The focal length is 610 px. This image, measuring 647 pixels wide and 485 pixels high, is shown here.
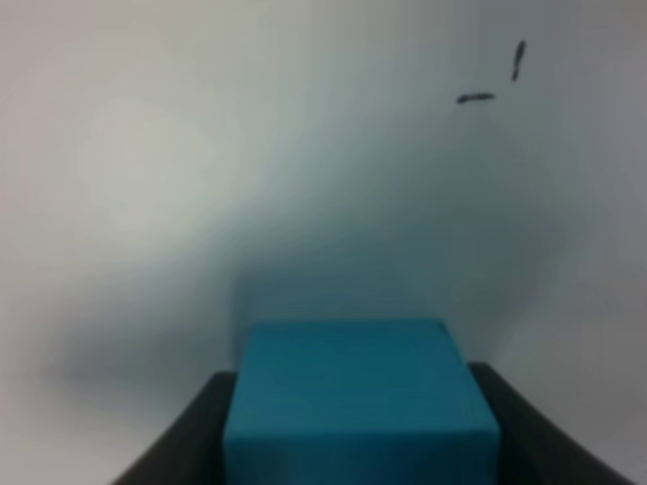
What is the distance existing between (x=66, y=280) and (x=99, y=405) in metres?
0.031

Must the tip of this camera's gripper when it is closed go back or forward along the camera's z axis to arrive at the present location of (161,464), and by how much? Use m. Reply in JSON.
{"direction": "back", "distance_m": 0.023}

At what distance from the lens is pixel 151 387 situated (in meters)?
0.144

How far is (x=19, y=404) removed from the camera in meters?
0.141

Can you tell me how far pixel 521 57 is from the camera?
4.89 inches

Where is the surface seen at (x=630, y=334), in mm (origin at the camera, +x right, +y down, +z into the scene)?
(70, 21, 142)

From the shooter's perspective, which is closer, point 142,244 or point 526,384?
point 526,384

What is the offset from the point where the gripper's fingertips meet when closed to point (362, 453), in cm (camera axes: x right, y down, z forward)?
(0.4, 0.6, -1.6)

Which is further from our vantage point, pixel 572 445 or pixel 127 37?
pixel 127 37

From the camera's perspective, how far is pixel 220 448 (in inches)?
4.25

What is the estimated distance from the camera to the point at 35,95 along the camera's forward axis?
4.87 inches

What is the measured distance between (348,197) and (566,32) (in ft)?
0.177

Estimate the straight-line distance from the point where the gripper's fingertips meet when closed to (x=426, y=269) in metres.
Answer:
0.035

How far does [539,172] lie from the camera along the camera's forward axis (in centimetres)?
13.1

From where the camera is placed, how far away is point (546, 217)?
134 mm

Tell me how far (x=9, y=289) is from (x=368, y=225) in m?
0.079

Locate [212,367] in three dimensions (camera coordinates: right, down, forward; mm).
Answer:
(-26, 29, 142)

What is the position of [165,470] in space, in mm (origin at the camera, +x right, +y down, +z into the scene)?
(-25, 36, 97)

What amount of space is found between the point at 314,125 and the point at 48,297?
6.9 cm

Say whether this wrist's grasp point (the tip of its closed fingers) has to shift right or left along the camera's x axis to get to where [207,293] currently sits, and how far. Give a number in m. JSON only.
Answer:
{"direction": "left", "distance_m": 0.029}

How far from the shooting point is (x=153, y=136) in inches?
4.99

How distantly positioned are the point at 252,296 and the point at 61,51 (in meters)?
0.063

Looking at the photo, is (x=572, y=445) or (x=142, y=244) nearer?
(x=572, y=445)

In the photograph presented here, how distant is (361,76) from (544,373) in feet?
0.263

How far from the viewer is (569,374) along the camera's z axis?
0.145m
